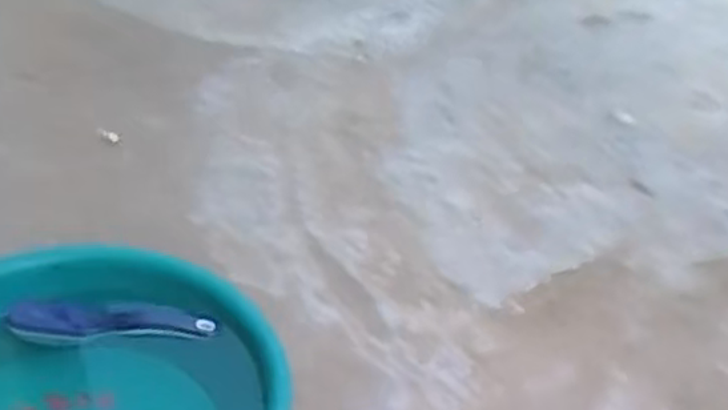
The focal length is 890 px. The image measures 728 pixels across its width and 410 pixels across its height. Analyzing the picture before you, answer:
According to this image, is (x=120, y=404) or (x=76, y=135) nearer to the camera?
(x=120, y=404)

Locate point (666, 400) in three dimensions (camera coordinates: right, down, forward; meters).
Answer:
(0.328, 0.211, 0.970)

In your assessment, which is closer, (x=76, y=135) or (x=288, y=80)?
(x=76, y=135)

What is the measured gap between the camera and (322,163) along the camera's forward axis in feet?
4.121

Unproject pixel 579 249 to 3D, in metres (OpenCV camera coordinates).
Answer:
(0.281, 0.058, 1.161)

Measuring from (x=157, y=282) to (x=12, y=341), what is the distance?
139 mm

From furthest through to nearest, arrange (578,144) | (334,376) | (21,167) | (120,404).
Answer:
(578,144)
(21,167)
(334,376)
(120,404)

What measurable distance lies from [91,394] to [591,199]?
747 mm

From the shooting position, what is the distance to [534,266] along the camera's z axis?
3.706 ft

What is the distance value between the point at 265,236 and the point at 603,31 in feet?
3.188

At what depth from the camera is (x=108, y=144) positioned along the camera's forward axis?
1252 mm

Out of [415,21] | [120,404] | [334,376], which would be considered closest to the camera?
[120,404]

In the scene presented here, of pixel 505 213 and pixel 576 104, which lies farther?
pixel 576 104

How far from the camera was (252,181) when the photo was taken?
1238 mm

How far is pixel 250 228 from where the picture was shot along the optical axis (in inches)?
43.22

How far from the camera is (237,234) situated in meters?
1.097

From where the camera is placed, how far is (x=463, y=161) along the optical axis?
50.71 inches

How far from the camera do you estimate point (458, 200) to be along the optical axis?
4.006 feet

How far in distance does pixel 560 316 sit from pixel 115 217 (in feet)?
1.992

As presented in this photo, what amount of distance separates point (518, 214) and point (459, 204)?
8.2cm

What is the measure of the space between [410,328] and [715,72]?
0.950m

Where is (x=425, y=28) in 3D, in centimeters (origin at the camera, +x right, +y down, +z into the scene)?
(10.9, -31.4, 158.1)

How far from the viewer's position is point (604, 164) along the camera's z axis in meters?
1.329
